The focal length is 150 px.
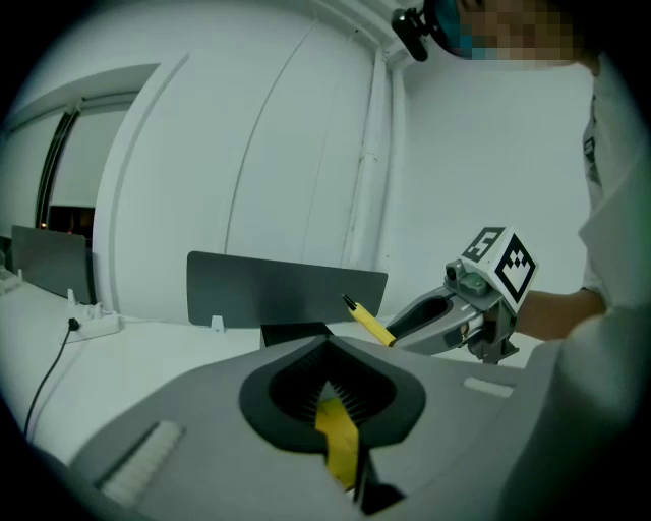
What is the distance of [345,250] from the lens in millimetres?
722

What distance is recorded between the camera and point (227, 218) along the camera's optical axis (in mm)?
483

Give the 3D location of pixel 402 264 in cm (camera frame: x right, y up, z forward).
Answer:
(46.2, -2.7, 87.4)

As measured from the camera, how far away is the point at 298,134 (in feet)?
1.80

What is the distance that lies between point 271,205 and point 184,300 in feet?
1.61

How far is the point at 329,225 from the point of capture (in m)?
0.69

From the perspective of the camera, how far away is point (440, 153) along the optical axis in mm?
716

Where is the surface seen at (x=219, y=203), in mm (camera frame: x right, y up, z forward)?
(-376, 200, 460)

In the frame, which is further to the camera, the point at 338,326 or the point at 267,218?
the point at 338,326

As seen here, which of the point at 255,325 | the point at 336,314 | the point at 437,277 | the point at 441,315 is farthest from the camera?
the point at 437,277

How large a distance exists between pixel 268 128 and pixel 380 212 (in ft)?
2.26

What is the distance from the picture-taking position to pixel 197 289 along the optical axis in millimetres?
370

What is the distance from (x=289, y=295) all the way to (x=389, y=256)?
53.8cm

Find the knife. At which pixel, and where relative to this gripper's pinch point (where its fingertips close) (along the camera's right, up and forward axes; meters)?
(367, 322), offset (0.037, -0.015, 0.047)

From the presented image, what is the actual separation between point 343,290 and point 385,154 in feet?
2.76

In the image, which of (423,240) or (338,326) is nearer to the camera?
(338,326)

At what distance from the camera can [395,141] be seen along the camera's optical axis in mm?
759

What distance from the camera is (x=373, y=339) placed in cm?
56.8
